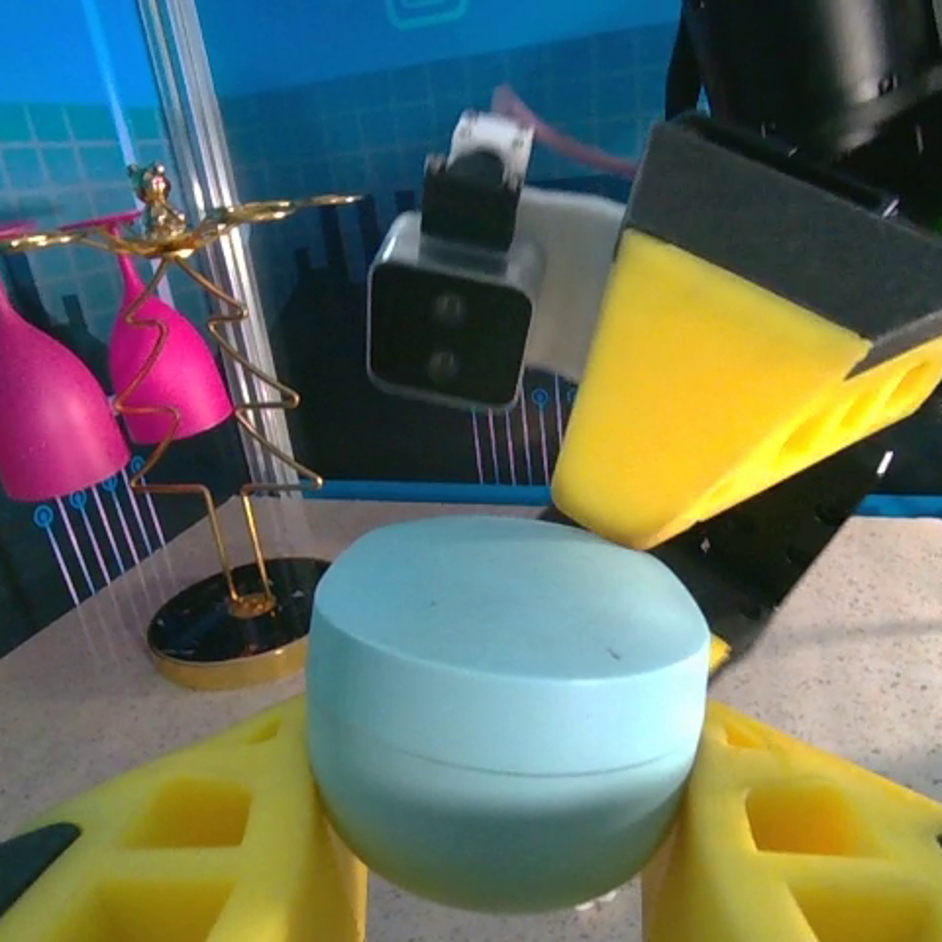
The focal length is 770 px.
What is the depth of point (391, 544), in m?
0.09
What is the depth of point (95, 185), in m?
0.67
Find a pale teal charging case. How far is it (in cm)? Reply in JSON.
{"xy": [507, 668], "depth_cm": 6.0}
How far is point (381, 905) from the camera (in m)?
0.35
